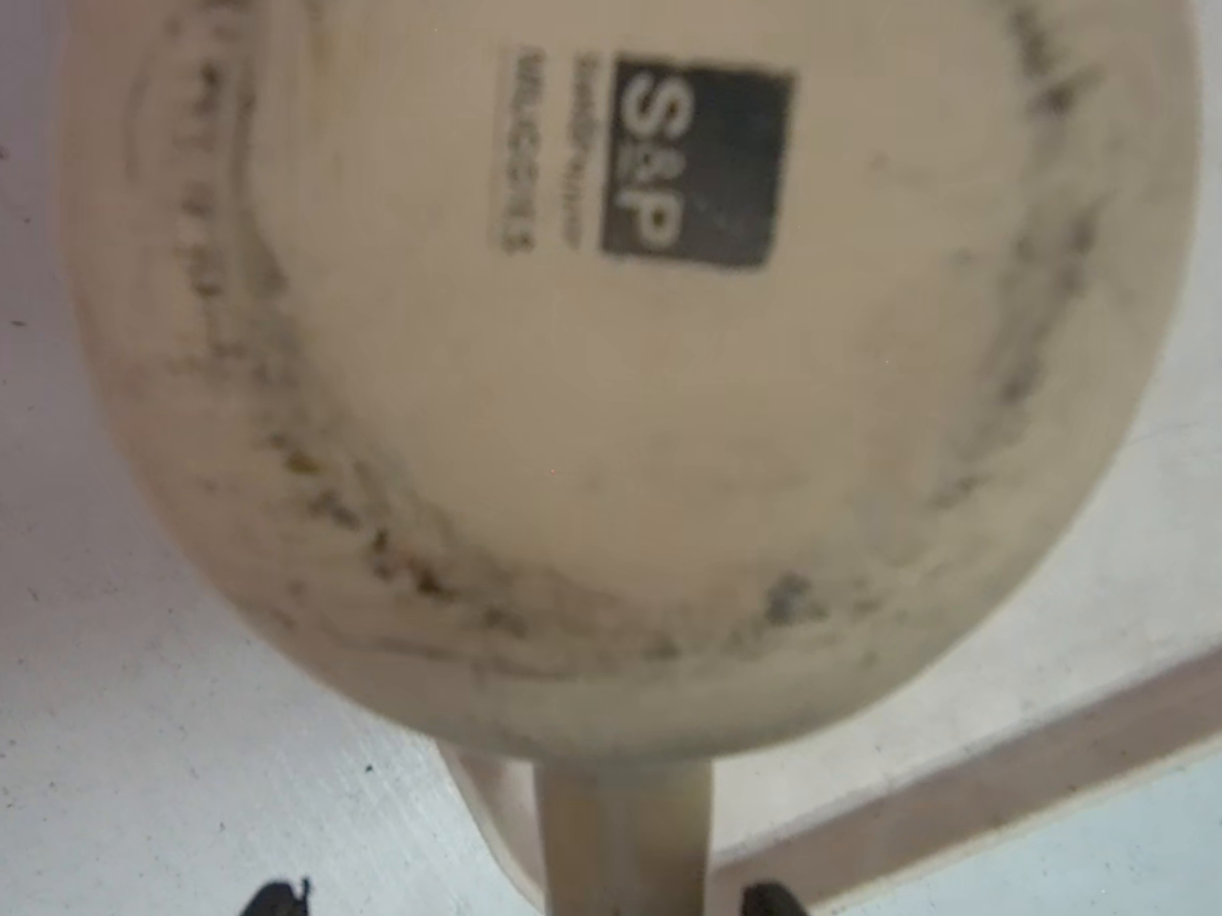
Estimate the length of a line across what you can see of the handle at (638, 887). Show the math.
True size ≈ 1.7 cm
Opposite edges: (544, 889), (706, 886)
Size in pixels = √((706 - 544)² + (889 - 886)²) = 162 px
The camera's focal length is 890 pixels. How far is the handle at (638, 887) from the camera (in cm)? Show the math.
Depth = focal length · true size / size in pixels = 890 · 1.7 / 162 = 9.3 cm
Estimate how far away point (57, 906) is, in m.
0.166
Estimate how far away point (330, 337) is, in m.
0.055
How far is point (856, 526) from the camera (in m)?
0.057
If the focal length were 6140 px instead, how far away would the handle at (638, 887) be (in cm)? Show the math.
Depth = focal length · true size / size in pixels = 6140 · 1.7 / 162 = 64.4 cm
